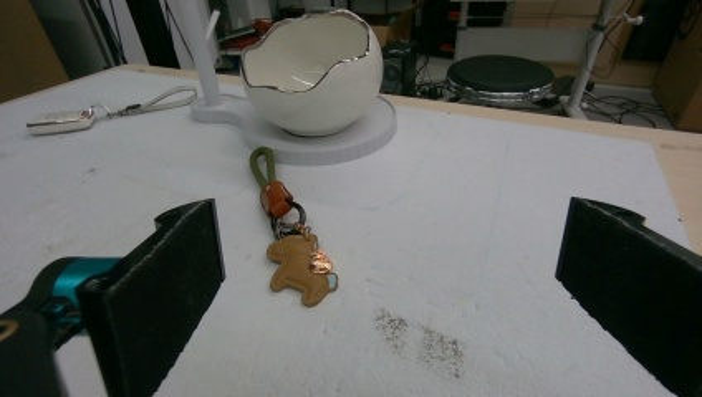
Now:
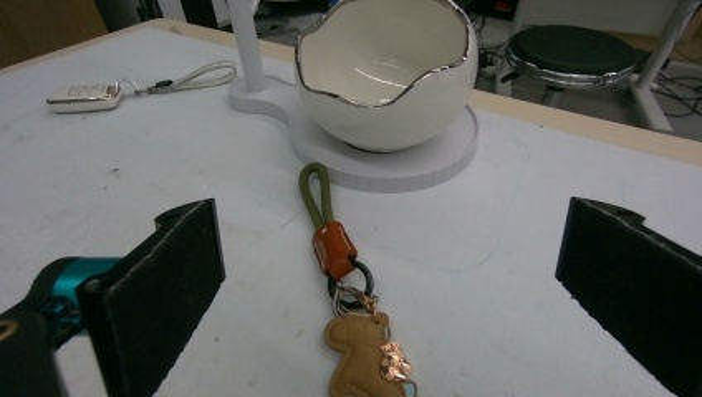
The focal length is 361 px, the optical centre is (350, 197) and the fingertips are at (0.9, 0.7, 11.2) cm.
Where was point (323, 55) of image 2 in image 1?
[266, 66]
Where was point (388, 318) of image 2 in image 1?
[317, 238]
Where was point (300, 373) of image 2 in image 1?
[249, 279]
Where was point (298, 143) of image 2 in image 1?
[249, 136]
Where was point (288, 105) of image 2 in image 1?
[241, 111]
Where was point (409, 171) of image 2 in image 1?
[338, 145]
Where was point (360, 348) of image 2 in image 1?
[294, 256]
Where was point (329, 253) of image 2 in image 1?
[272, 200]
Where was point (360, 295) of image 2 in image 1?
[295, 224]
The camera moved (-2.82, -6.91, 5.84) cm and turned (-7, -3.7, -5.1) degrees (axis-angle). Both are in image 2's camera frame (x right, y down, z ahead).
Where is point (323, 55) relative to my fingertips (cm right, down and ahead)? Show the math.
Same point in image 1: (266, 66)
Lens distortion: small
With the camera's turn undone = (266, 66) rotated by (7, 3.7, 5.1) degrees = (301, 9)
Shift in y = 9 − 55 = -46 px
Pixels from centre = 9 − 197 = -188 px
Depth = (focal length × move down − pixels from centre × move ahead) / shift = (361 × (-6.91) − (-188) × 5.84) / (-46) = (-2494.51 − (-1097.92)) / (-46) = -1396.59 / (-46) = 30.4 cm
Right of the camera = (x − centre x) × depth / focal length = (323 − 350) × 30.4 / 361 = -2.3 cm
Down from the camera = (y − centre y) × depth / focal length = (55 − 197) × 30.4 / 361 = -12.0 cm
Offset = (right, down, depth) − fingertips = (-2.3, -12.0, 30.4) − (0.9, 0.7, 11.2) = (-3.2, -12.7, 19.2) cm
Is that point where the fingertips would close? no
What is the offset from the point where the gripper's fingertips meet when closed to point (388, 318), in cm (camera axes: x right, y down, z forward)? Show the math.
Same point in image 1: (317, 238)
Lens distortion: small
With the camera's turn undone = (317, 238) rotated by (7, 3.7, 5.1) degrees = (339, 192)
Shift in y = 192 − 318 = -126 px
Pixels from centre = 192 − 197 = -5 px
Depth = (focal length × move down − pixels from centre × move ahead) / shift = (361 × (-6.91) − (-5) × 5.84) / (-126) = (-2494.51 − (-29.2)) / (-126) = -2465.31 / (-126) = 19.6 cm
Right of the camera = (x − centre x) × depth / focal length = (388 − 350) × 19.6 / 361 = 2.1 cm
Down from the camera = (y − centre y) × depth / focal length = (318 − 197) × 19.6 / 361 = 6.6 cm
Offset = (right, down, depth) − fingertips = (2.1, 6.6, 19.6) − (0.9, 0.7, 11.2) = (1.2, 5.9, 8.4) cm
Is that point where the fingertips would close? no
